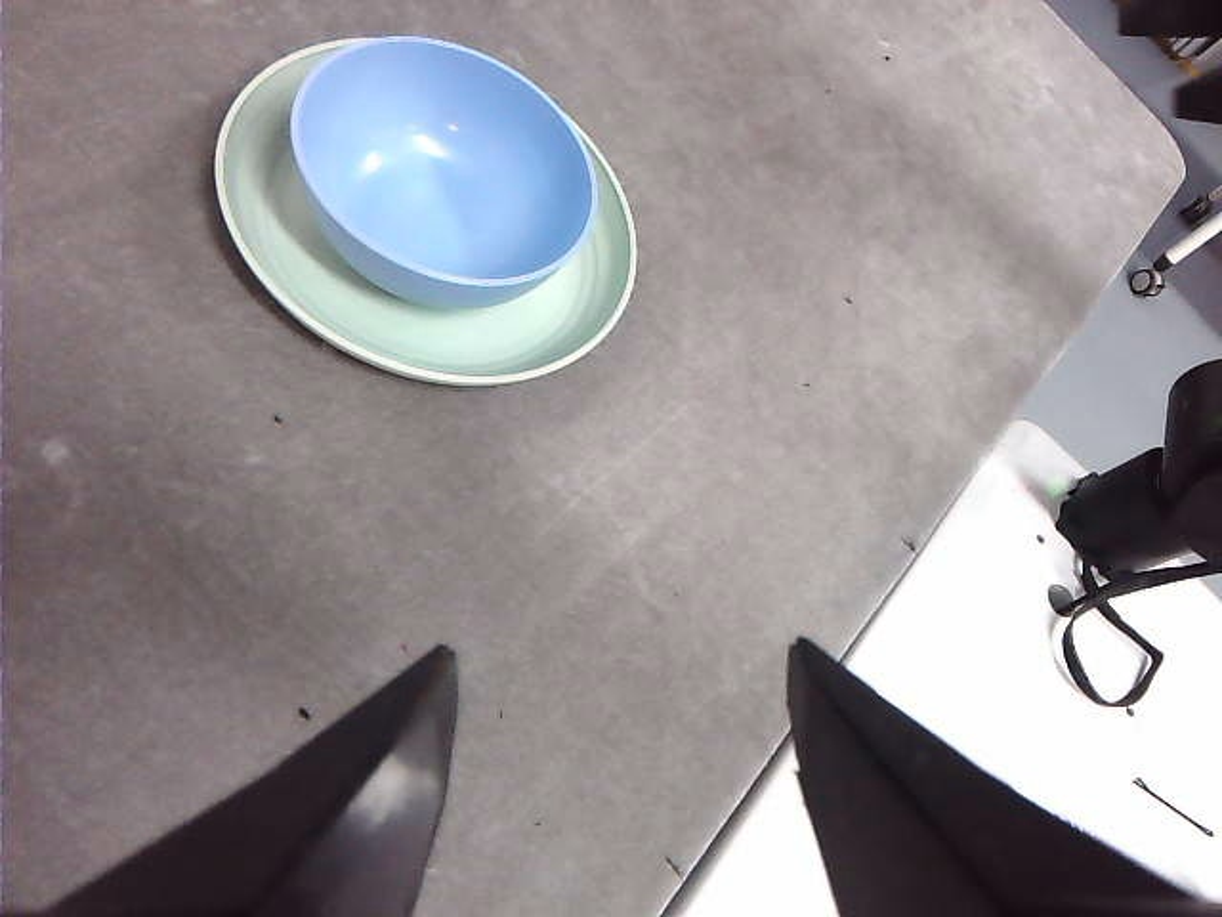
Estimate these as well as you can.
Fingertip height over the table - 23.8 cm
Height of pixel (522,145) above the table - 3.3 cm
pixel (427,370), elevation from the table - 1.7 cm
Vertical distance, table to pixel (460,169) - 1.5 cm
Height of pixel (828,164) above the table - 0.0 cm
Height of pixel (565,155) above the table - 4.3 cm
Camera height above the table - 35.1 cm
